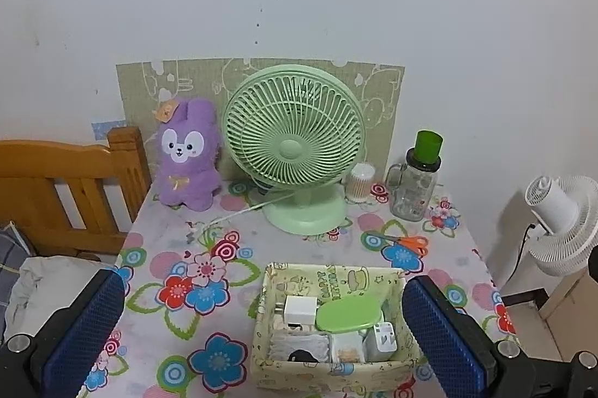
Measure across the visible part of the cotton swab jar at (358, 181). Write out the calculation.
Actual size ≈ 8.9 cm
Edge pixels: (354, 202), (363, 162)
Size in the image = sqrt((363 - 354)^2 + (202 - 162)^2) = 41 px
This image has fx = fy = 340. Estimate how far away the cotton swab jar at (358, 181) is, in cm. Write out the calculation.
Distance from the camera = focal length * actual size / size in the image = 340 * 8.9 / 41 = 73.8 cm
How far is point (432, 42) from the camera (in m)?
0.580
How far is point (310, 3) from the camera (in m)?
0.556
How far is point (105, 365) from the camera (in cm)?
39.9
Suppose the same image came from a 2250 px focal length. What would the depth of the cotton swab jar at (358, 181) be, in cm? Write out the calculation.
Distance from the camera = focal length * actual size / size in the image = 2250 * 8.9 / 41 = 488.4 cm
